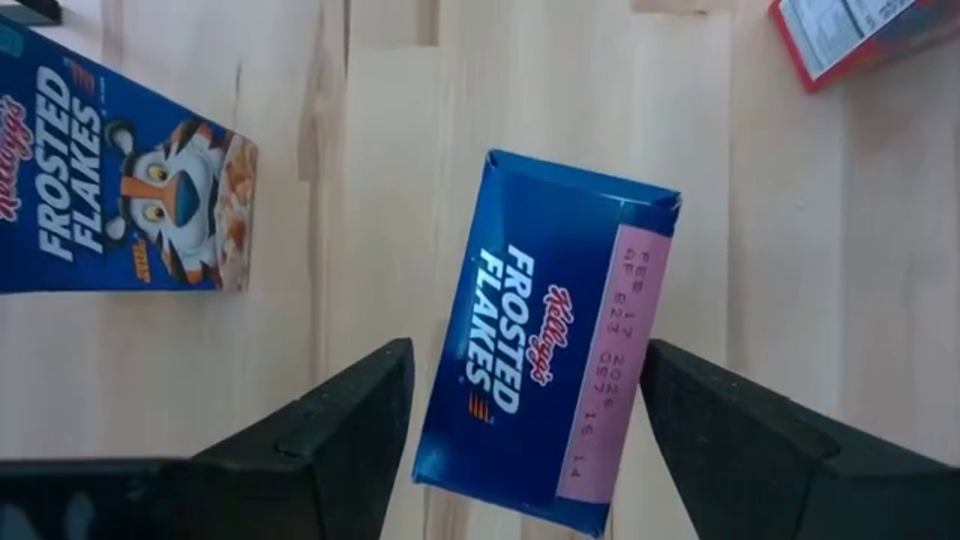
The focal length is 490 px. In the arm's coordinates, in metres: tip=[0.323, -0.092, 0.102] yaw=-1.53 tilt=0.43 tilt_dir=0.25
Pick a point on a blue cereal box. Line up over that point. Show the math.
Blue cereal box: at (572, 233)
Spot straight below the gripper: (529, 359)
Error right in the picture ≈ 0.009 m
Error up in the picture ≈ 0.027 m
Picture right, in the arm's axes = (cos(yaw), sin(yaw)) = (cos(-1.53), sin(-1.53)) = (0.041, -0.999)
Picture up, in the arm's axes = (-sin(yaw), cos(yaw)) = (0.999, 0.041)
Move = error right × picture right + error up × picture up = 0.009 × (0.041, -0.999) + 0.027 × (0.999, 0.041) = (0.027, -0.008) m
New position = tip + move = (0.323, -0.092) + (0.027, -0.008) = (0.350, -0.100) m
Distance to move = √(0.027² + (-0.008)²) = 0.028 m
Lined up already (within 0.02 m)? 0.028 ≥ 0.02, so no
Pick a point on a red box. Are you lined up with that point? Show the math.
Red box: at (845, 35)
Spot straight below the gripper: (529, 359)
Error right in the picture ≈ 0.115 m
Error up in the picture ≈ 0.111 m
Picture right, in the arm's axes = (cos(yaw), sin(yaw)) = (cos(-1.53), sin(-1.53)) = (0.041, -0.999)
Picture up, in the arm's axes = (-sin(yaw), cos(yaw)) = (0.999, 0.041)
Move = error right × picture right + error up × picture up = 0.115 × (0.041, -0.999) + 0.111 × (0.999, 0.041) = (0.116, -0.110) m
New position = tip + move = (0.323, -0.092) + (0.116, -0.110) = (0.439, -0.202) m
Distance to move = √(0.116² + (-0.110)²) = 0.160 m
Lined up (within 0.02 m)? 0.160 ≥ 0.02, so no
